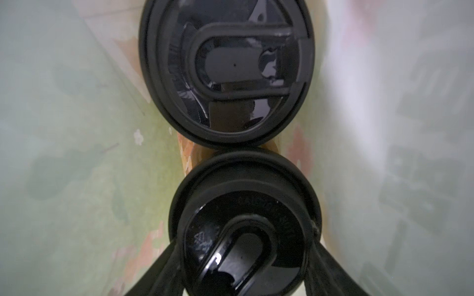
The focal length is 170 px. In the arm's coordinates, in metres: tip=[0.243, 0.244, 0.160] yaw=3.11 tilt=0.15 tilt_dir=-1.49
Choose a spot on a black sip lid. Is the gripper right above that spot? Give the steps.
Black sip lid: pixel (216, 38)
Going straight down, the gripper lands at: (241, 240)
Gap right in the image ≈ -0.011 m
Gap up in the image ≈ 0.096 m
Image right, in the arm's axes = (cos(yaw), sin(yaw)) = (cos(3.11), sin(3.11)) = (-1.000, 0.032)
Image up, in the arm's axes = (-sin(yaw), cos(yaw)) = (-0.032, -1.000)
Move = gap right * image right + gap up * image up = -0.011 * (-1.000, 0.032) + 0.096 * (-0.032, -1.000) = (0.008, -0.096) m
New position = tip + move = (0.243, 0.244) + (0.008, -0.096) = (0.251, 0.148) m
Distance to move = sqrt(0.008^2 + (-0.096)^2) = 0.096 m
Lined up (within 0.02 m)? 0.096 >= 0.02, so no
